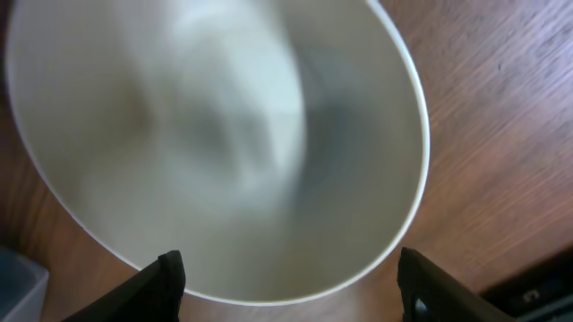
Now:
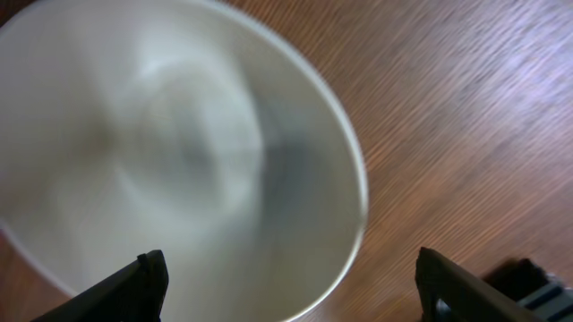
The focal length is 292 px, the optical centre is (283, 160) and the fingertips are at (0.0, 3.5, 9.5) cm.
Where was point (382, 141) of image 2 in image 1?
[438, 105]
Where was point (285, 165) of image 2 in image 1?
[326, 129]
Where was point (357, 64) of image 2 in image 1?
[417, 13]
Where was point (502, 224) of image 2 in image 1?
[572, 205]
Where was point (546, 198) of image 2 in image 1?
out of view
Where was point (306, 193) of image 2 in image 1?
[349, 161]
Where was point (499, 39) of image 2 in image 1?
out of view
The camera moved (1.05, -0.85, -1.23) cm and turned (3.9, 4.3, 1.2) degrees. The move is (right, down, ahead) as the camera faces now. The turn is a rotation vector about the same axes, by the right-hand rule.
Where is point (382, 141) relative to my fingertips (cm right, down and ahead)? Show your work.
In image 1: (438, 105)
Lens distortion: small
With the camera's turn undone = (438, 105) rotated by (-3.9, -4.3, -1.2) degrees = (409, 124)
Shift in x = 409 - 382 = 27 px
Pixels from centre = 409 - 283 = 126 px
Depth = (focal length * move right - pixels from centre * move ahead) / shift = (292 * 1.05 - 126 * (-1.23)) / 27 = (306.6 - (-154.98)) / 27 = 461.58 / 27 = 17.1 cm
Right of the camera = (x - centre x) * depth / focal length = (382 - 283) * 17.1 / 292 = 5.8 cm
Down from the camera = (y - centre y) * depth / focal length = (141 - 160) * 17.1 / 292 = -1.1 cm
Offset = (right, down, depth) - fingertips = (5.8, -1.1, 17.1) - (0.0, 3.5, 9.5) = (5.8, -4.6, 7.6) cm
Between the fingers? no
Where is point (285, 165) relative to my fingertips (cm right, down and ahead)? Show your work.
In image 1: (326, 129)
Lens distortion: small
With the camera's turn undone = (326, 129) rotated by (-3.9, -4.3, -1.2) degrees = (303, 149)
Shift in x = 303 - 285 = 18 px
Pixels from centre = 303 - 283 = 20 px
Depth = (focal length * move right - pixels from centre * move ahead) / shift = (292 * 1.05 - 20 * (-1.23)) / 18 = (306.6 - (-24.6)) / 18 = 331.2 / 18 = 18.4 cm
Right of the camera = (x - centre x) * depth / focal length = (285 - 283) * 18.4 / 292 = 0.1 cm
Down from the camera = (y - centre y) * depth / focal length = (165 - 160) * 18.4 / 292 = 0.3 cm
Offset = (right, down, depth) - fingertips = (0.1, 0.3, 18.4) - (0.0, 3.5, 9.5) = (0.1, -3.2, 8.9) cm
Between the fingers? no
